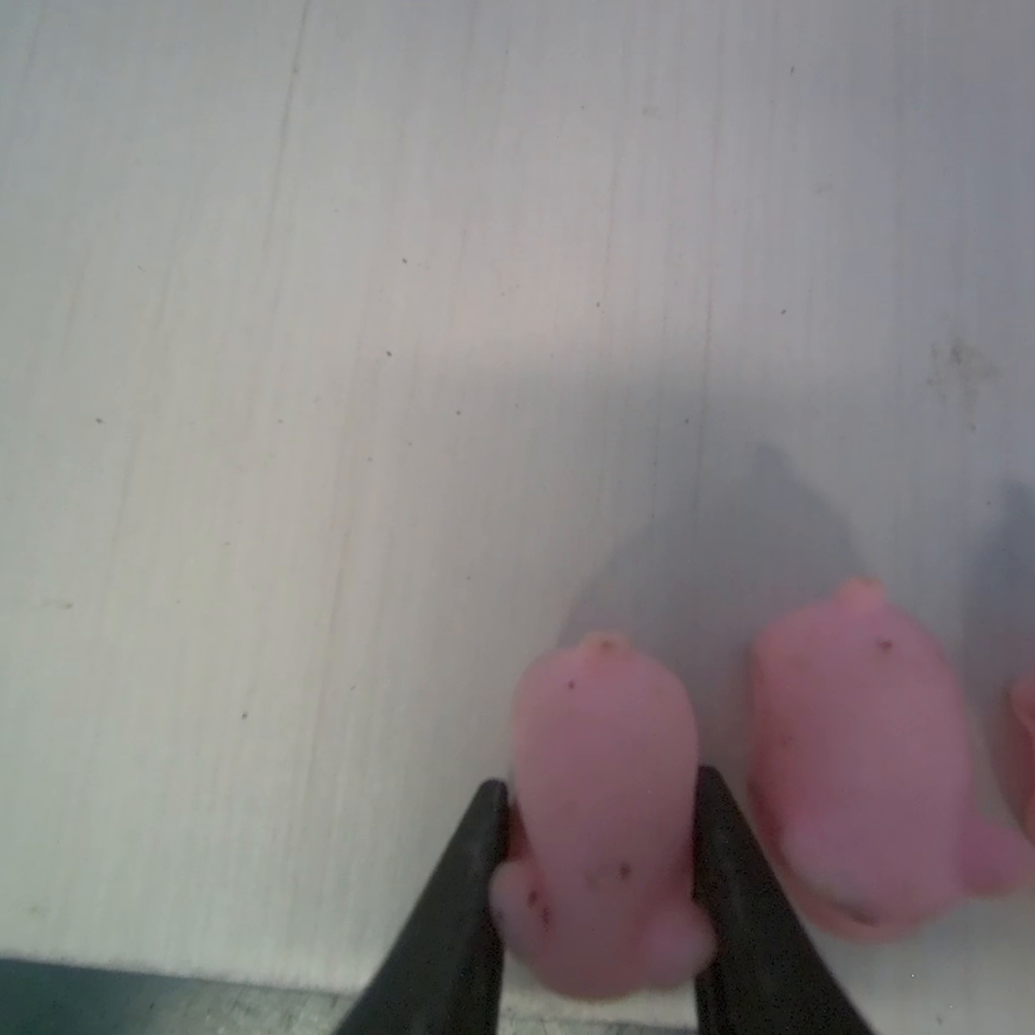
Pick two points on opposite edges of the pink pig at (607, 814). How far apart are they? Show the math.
Physical size ≈ 2.5 cm
Edge pixels: (515, 822), (693, 808)
Size in the image = √((693 - 515)² + (822 - 808)²) = 179 px
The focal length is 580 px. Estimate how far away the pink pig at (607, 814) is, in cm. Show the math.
Distance = focal length · physical size / size in the image = 580 · 2.5 / 179 = 8.1 cm
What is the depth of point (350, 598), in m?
0.10
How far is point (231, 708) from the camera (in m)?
0.10
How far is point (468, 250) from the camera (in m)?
0.11
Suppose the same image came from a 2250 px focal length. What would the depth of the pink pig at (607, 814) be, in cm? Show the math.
Distance = focal length · physical size / size in the image = 2250 · 2.5 / 179 = 31.4 cm
